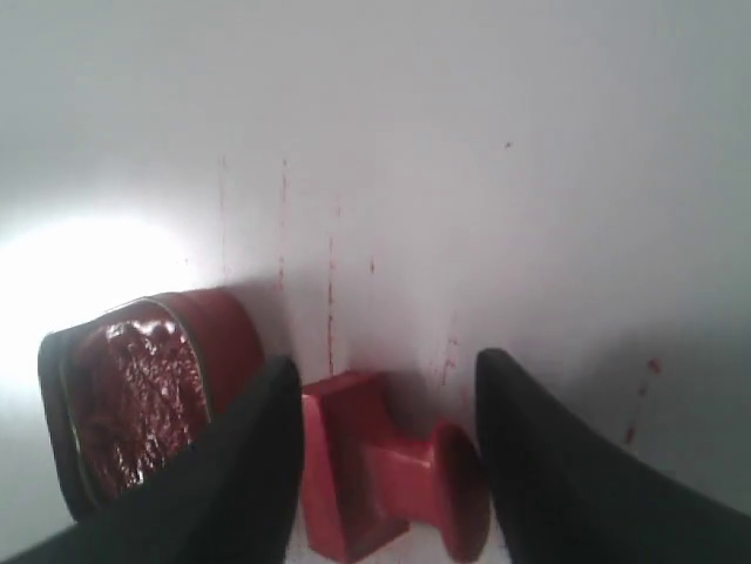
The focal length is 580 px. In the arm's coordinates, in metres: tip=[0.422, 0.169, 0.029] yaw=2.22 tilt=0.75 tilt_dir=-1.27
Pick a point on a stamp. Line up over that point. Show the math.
Stamp: at (381, 469)
Going straight down, the gripper lands at: (444, 389)
Error right in the picture ≈ -0.006 m
Error up in the picture ≈ -0.015 m
Picture right, in the arm's axes = (cos(yaw), sin(yaw)) = (cos(2.22), sin(2.22)) = (-0.605, 0.797)
Picture up, in the arm's axes = (-sin(yaw), cos(yaw)) = (-0.797, -0.605)
Move = error right * picture right + error up * picture up = -0.006 * (-0.605, 0.797) + (-0.015) * (-0.797, -0.605) = (0.016, 0.004) m
Goal = tip + move = (0.422, 0.169) + (0.016, 0.004) = (0.438, 0.173) m
Distance to move = sqrt(0.016^2 + 0.004^2) = 0.016 m
Lined up already (within 0.02 m)? 0.016 < 0.02, so yes
